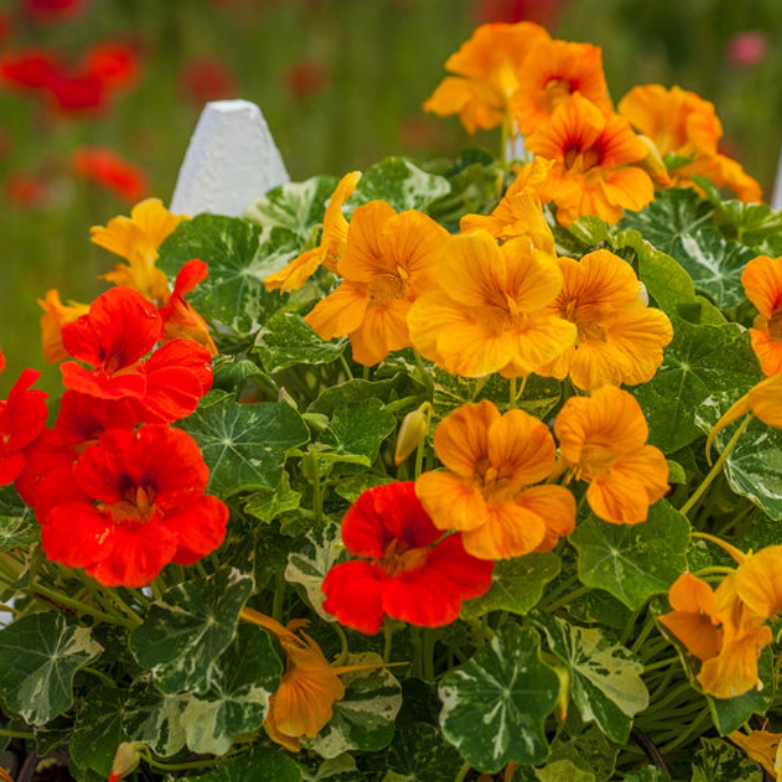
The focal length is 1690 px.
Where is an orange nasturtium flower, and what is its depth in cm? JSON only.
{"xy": [490, 308], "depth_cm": 54.4}
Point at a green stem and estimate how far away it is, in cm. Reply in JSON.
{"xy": [715, 468], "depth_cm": 57.6}
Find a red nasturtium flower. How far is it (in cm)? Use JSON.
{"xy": [137, 508], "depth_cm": 55.5}
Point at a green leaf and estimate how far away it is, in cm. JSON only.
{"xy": [501, 702], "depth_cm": 54.0}
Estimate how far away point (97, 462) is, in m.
0.54
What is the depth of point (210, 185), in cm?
83.0
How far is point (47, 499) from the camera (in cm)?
54.6
